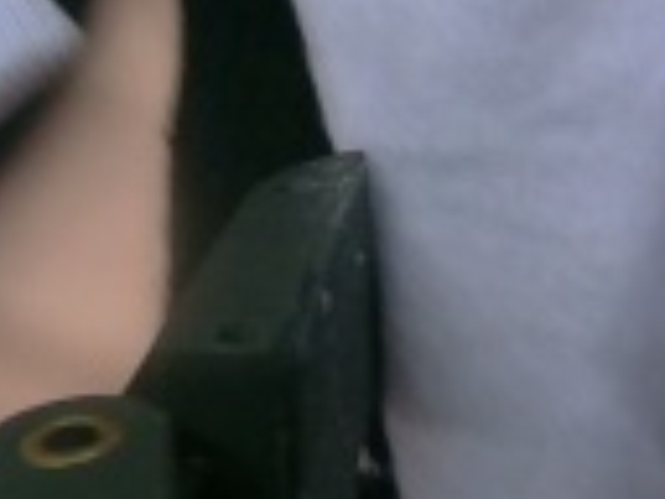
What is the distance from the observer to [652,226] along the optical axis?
0.093 meters

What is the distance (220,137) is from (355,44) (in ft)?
0.060

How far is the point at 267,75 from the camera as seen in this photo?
0.356ft

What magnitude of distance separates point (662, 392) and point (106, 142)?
0.074 meters

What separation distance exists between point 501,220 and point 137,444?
3.9 cm

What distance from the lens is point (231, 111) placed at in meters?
0.110

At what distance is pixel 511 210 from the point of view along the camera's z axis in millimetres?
95

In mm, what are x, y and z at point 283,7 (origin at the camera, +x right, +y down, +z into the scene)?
(-4, -23, 108)

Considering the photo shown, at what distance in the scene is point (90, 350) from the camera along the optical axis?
0.138 meters

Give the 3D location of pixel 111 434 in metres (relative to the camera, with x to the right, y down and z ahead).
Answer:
(-0.012, 0.011, 0.070)

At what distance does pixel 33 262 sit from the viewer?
140mm

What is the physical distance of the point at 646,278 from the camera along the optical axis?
0.305ft

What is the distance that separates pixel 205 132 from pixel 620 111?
41 millimetres

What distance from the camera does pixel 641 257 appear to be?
93 millimetres

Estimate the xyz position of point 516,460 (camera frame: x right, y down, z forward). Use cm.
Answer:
(1.6, 1.8, 9.6)

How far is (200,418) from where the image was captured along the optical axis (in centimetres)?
7.2
